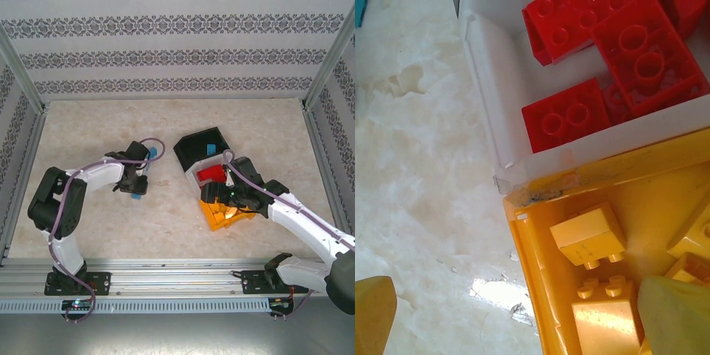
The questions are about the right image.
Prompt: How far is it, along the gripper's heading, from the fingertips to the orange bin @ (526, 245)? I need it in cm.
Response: 6.4 centimeters forward.

